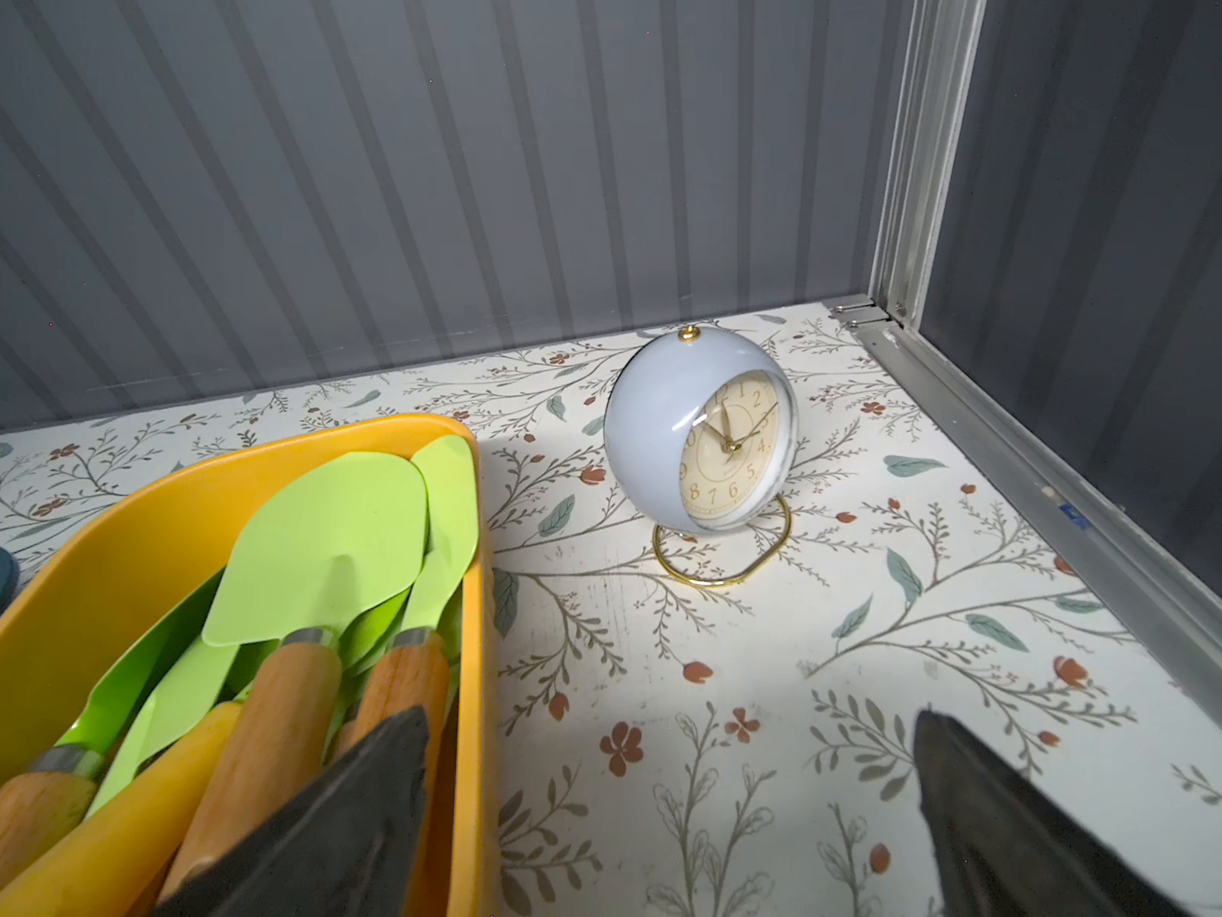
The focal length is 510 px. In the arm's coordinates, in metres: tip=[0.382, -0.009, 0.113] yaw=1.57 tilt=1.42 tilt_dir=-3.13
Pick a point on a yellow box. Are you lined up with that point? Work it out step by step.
Yellow box: at (143, 555)
Spot straight below the gripper: below the picture
Offset right in the picture ≈ -0.237 m
Offset up in the picture ≈ 0.106 m
Picture right, in the arm's axes = (cos(yaw), sin(yaw)) = (cos(1.57), sin(1.57)) = (0.001, 1.000)
Picture up, in the arm's axes = (-sin(yaw), cos(yaw)) = (-1.000, 0.001)
Move = offset right × picture right + offset up × picture up = -0.237 × (0.001, 1.000) + 0.106 × (-1.000, 0.001) = (-0.106, -0.237) m
Target = tip + move = (0.382, -0.009) + (-0.106, -0.237) = (0.276, -0.246) m
Distance to move = √((-0.106)² + (-0.237)²) = 0.260 m
Lined up (within 0.02 m)? 0.260 ≥ 0.02, so no
